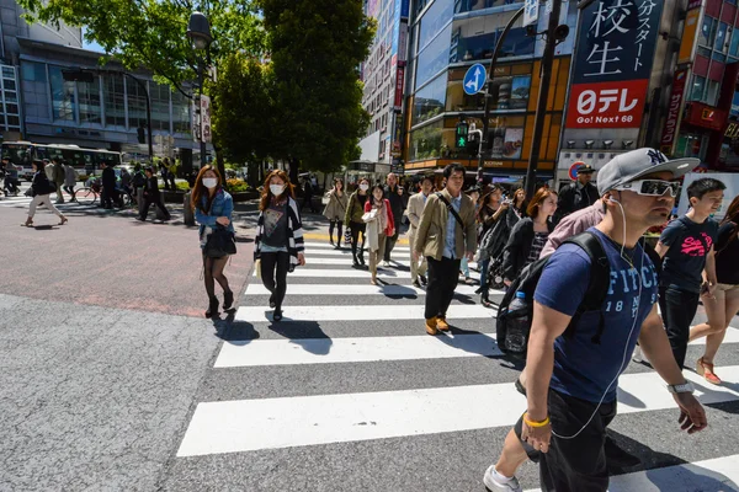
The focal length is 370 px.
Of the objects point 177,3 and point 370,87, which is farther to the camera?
point 370,87

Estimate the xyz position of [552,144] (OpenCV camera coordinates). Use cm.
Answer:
(1120, -622, 2248)

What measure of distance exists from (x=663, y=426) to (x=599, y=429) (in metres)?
2.00

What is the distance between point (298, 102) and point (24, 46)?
54695mm

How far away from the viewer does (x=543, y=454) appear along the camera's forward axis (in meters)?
1.76

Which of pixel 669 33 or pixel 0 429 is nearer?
pixel 0 429

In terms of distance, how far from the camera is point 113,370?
3217 mm

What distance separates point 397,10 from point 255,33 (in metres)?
24.5

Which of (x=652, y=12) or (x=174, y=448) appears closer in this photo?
(x=174, y=448)

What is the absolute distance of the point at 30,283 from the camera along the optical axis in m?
5.33

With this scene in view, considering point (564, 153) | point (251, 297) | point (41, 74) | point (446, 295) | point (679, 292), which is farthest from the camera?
point (41, 74)

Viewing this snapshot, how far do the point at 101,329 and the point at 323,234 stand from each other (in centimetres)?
886

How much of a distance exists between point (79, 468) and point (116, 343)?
1.82 metres

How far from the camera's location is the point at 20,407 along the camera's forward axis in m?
2.63

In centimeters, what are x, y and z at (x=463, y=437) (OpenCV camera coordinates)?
(69, 140, 268)

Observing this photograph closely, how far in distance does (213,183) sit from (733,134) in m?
30.4

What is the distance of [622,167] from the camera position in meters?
1.54

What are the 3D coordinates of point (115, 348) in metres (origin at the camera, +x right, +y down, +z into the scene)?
(-2.50, 1.01, 3.61)

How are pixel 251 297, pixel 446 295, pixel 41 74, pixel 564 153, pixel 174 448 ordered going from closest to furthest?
1. pixel 174 448
2. pixel 446 295
3. pixel 251 297
4. pixel 564 153
5. pixel 41 74

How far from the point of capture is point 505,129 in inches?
934

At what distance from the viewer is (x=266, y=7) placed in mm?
18266

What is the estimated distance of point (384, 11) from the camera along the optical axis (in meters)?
49.1

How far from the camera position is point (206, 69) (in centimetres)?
1819
